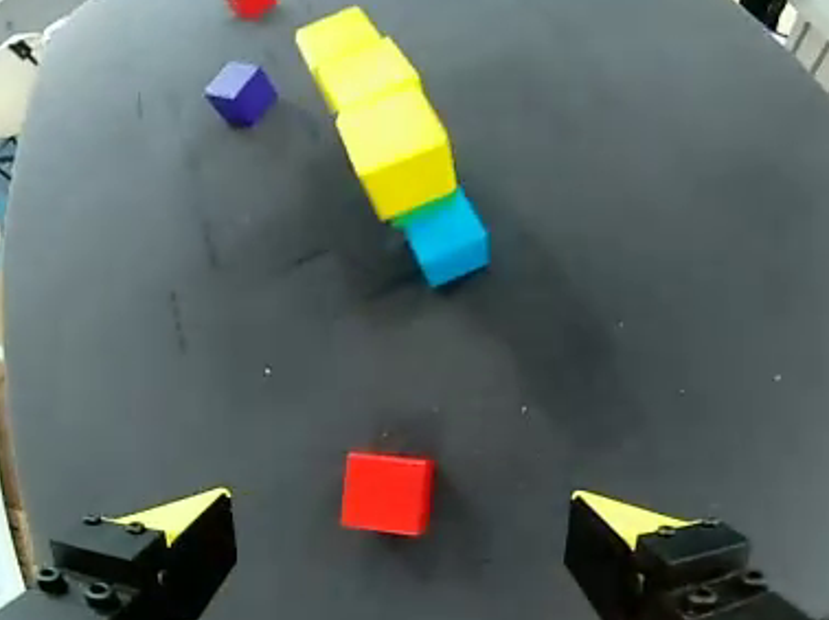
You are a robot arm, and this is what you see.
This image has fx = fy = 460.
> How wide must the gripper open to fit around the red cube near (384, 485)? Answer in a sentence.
In reality, the red cube near (384, 485) is 1.3 inches wide.
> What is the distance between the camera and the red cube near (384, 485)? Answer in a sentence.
The range from the camera to the red cube near (384, 485) is 6.6 inches.
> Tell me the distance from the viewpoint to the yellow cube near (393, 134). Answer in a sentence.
Looking through the camera, the yellow cube near (393, 134) is about 5.5 inches away.
